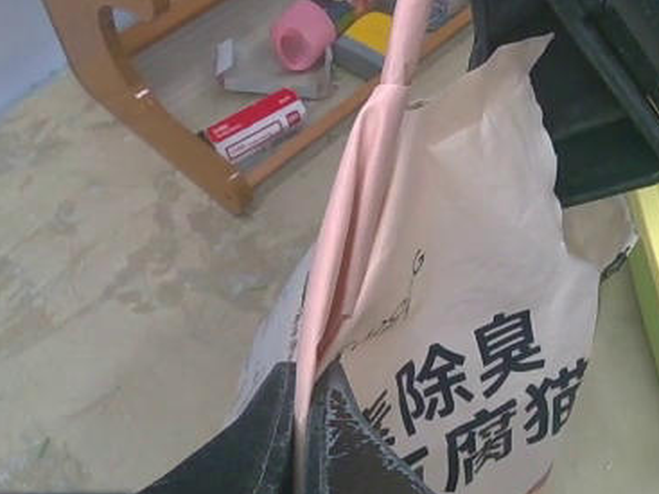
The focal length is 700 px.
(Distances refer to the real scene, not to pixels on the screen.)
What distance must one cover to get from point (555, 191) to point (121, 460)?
287 millimetres

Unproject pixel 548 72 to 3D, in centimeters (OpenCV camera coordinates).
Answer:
(5.9, -4.7, 18.7)

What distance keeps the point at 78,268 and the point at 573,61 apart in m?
0.36

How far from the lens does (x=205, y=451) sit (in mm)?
97

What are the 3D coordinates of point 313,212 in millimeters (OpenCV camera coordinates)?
(-11, -23, 472)

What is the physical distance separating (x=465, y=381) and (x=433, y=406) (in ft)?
0.04

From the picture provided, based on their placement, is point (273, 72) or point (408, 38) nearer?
point (408, 38)

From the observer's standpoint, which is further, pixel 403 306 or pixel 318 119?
pixel 318 119

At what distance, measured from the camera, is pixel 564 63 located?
0.18 meters

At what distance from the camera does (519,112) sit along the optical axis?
0.596ft

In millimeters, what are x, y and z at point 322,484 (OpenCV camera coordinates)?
(-1, 30, 86)

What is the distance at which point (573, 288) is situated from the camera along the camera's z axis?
20.0 cm

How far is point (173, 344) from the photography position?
420 mm

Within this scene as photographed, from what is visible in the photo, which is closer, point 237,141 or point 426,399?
point 426,399

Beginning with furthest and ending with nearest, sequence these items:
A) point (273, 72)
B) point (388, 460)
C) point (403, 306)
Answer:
1. point (273, 72)
2. point (403, 306)
3. point (388, 460)

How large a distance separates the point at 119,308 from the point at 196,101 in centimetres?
17.3

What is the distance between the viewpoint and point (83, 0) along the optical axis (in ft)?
1.38

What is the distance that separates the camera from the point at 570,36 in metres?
0.18

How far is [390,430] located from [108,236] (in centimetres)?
32.6

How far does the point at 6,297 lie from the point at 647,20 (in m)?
0.40

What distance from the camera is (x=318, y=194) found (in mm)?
480

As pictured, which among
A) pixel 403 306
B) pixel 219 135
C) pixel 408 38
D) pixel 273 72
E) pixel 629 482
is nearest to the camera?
pixel 408 38

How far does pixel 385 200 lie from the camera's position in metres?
0.14
